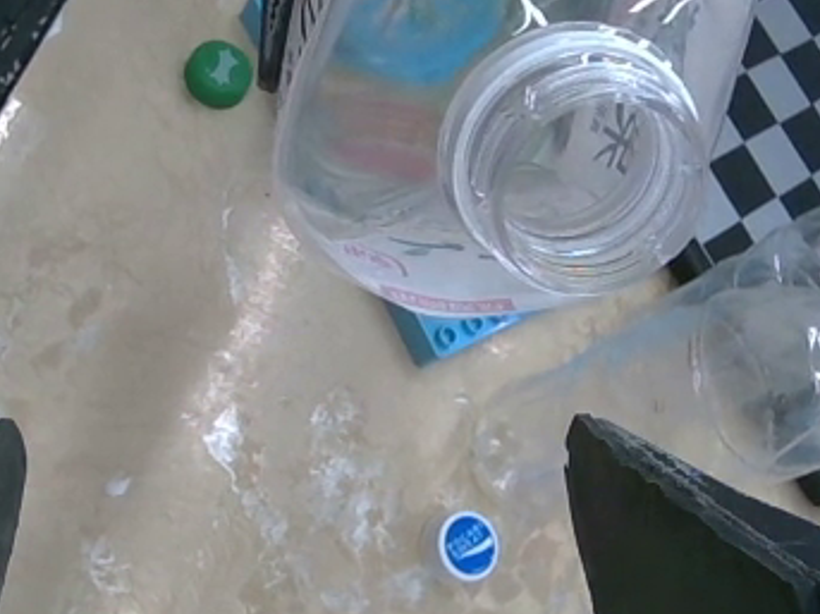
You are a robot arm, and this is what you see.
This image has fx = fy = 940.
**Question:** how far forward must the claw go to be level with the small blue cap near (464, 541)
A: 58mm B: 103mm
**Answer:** B

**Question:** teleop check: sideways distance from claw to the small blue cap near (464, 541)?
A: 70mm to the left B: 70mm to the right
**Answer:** B

